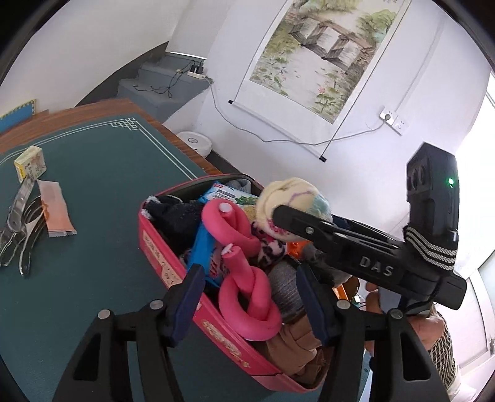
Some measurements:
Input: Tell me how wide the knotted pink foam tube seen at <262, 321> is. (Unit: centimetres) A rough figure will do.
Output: 4 centimetres
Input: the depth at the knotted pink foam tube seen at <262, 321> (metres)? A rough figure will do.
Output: 0.12 metres
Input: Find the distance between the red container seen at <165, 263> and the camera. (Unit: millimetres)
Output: 153 millimetres
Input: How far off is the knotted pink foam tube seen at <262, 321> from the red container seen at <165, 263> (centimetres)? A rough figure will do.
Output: 9 centimetres
